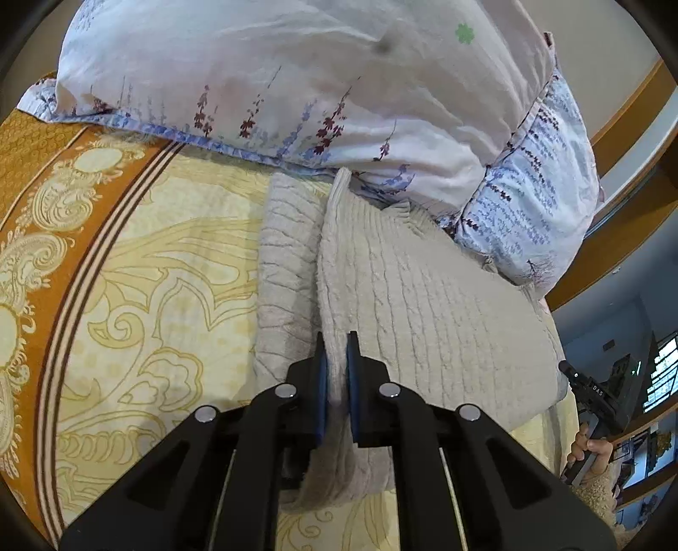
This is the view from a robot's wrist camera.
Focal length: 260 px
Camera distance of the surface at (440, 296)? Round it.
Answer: 22 cm
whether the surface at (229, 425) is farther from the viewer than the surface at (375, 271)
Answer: nope
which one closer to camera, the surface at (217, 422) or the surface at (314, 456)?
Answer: the surface at (217, 422)
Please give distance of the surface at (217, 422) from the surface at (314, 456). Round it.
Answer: 5 cm
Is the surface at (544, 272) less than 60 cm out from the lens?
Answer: yep
